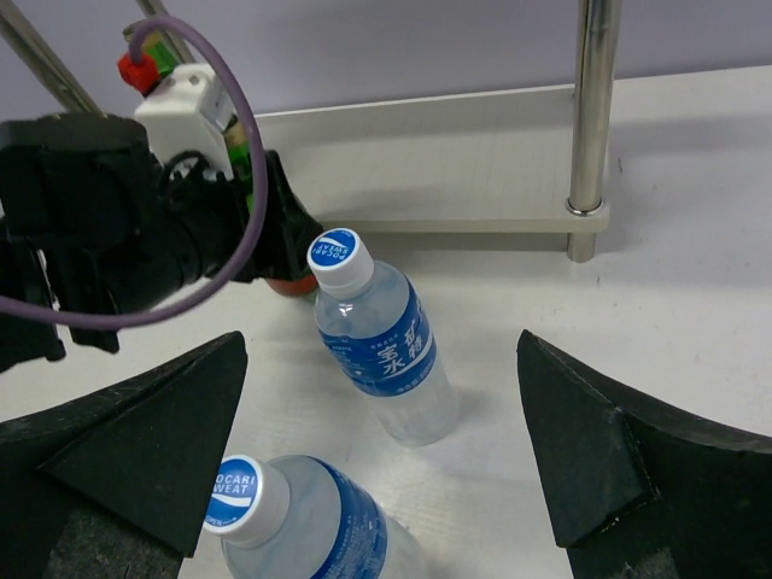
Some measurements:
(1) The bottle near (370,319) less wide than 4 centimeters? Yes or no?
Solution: No.
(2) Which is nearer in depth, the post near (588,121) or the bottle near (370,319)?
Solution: The bottle is nearer.
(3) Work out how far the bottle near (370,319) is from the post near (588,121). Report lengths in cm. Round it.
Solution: approx 22 centimeters
